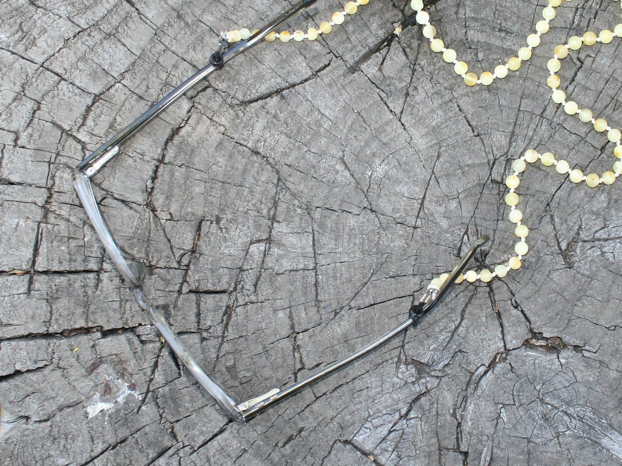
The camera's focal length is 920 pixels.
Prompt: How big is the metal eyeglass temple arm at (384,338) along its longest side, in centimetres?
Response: 13.9 cm

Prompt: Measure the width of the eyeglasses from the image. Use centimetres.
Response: 14.6 cm

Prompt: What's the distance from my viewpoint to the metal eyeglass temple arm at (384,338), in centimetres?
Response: 42.7 cm

